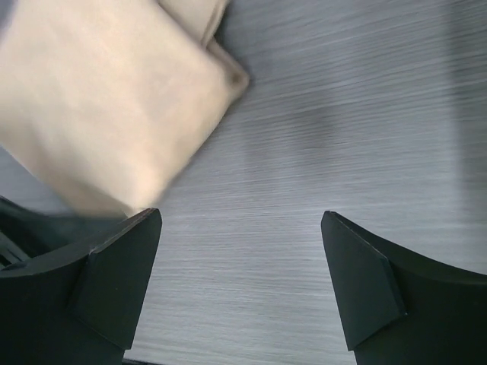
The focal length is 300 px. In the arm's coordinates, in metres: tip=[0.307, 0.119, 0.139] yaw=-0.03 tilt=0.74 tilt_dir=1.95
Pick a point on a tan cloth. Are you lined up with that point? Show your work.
Tan cloth: pixel (117, 87)
Spot straight below the gripper: (288, 176)
Gap right in the picture ≈ -0.141 m
Gap up in the picture ≈ 0.076 m
Picture right, in the arm's axes = (cos(yaw), sin(yaw)) = (cos(-0.03), sin(-0.03)) = (1.000, -0.030)
Picture up, in the arm's axes = (-sin(yaw), cos(yaw)) = (0.030, 1.000)
Move = gap right × picture right + gap up × picture up = -0.141 × (1.000, -0.030) + 0.076 × (0.030, 1.000) = (-0.139, 0.080) m
Target = tip + move = (0.307, 0.119) + (-0.139, 0.080) = (0.168, 0.199) m
Distance to move = √((-0.139)² + 0.080²) = 0.160 m
Lined up (within 0.02 m)? 0.160 ≥ 0.02, so no
